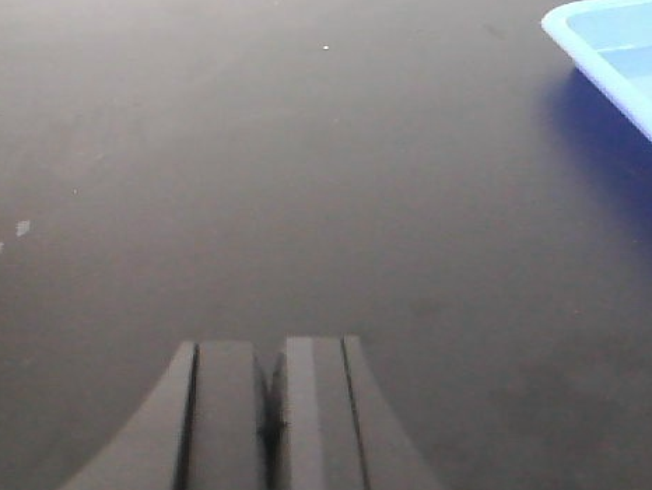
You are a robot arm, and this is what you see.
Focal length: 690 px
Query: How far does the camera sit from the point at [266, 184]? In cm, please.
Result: The point at [266, 184] sits about 39.3 centimeters away.
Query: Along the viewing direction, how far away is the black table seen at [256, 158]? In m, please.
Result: Around 0.414 meters.
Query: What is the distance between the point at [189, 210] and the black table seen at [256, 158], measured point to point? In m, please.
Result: 0.059 meters
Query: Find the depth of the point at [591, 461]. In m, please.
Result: I'd estimate 0.244 meters.
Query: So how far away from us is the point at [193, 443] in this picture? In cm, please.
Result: Its depth is about 8.8 centimeters.
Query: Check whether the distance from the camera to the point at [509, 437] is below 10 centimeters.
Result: No.
